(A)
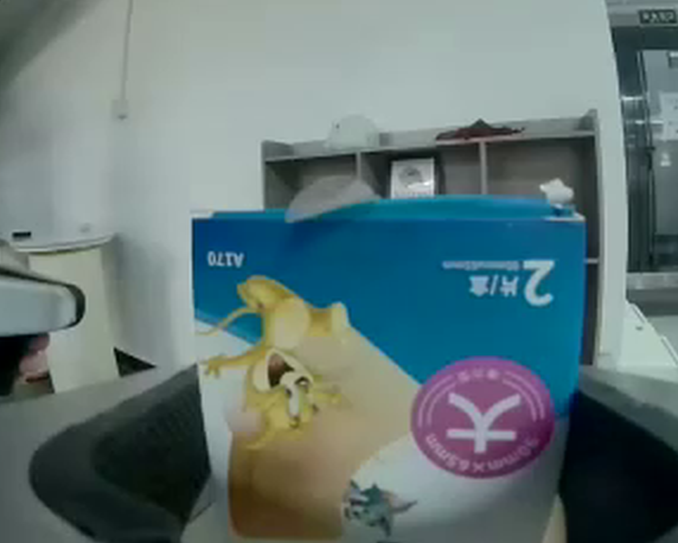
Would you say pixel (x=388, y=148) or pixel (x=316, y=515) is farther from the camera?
pixel (x=388, y=148)
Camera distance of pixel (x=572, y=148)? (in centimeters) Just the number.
71.6
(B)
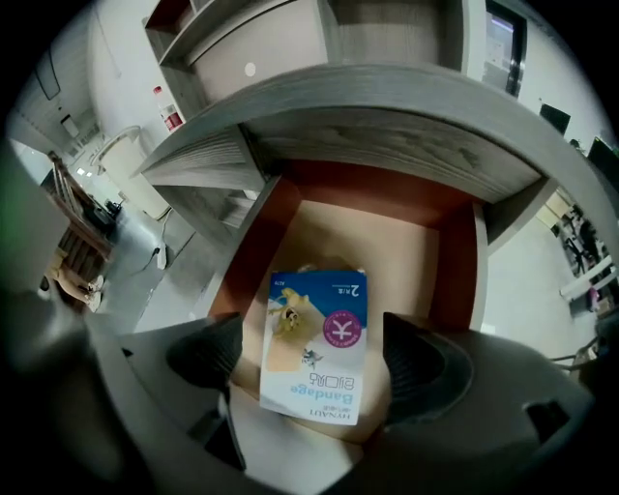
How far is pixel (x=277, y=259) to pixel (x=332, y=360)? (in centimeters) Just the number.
12.3
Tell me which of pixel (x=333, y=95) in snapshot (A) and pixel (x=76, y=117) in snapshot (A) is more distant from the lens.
pixel (x=76, y=117) in snapshot (A)
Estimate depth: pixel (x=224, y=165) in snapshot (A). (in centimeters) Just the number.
123.4
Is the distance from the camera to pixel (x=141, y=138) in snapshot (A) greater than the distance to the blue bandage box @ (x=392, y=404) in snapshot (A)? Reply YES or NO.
YES
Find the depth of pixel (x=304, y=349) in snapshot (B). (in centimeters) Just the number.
10.9
